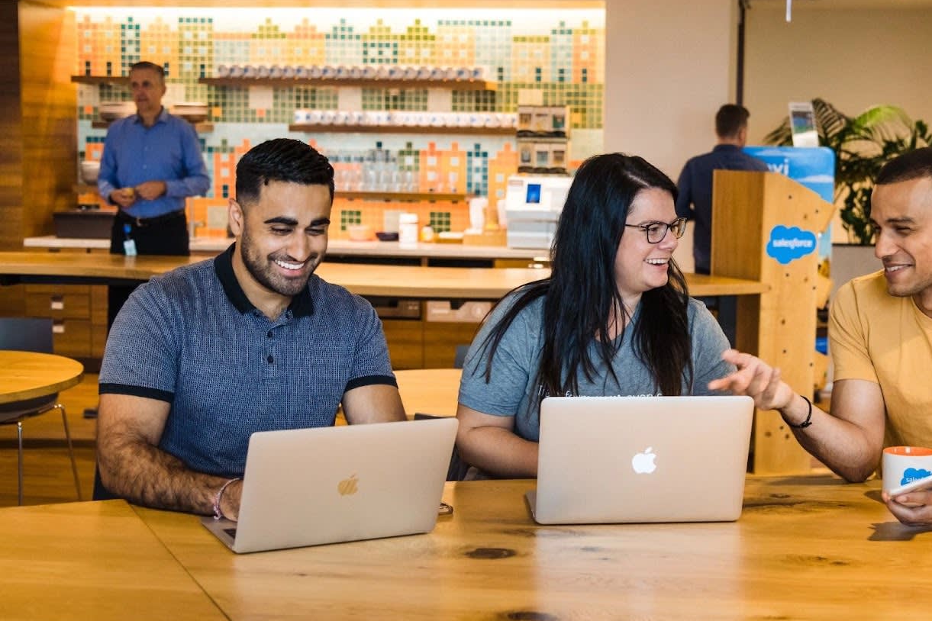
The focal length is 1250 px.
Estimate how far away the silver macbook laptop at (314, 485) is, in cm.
187.8
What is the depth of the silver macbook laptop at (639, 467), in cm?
202.3
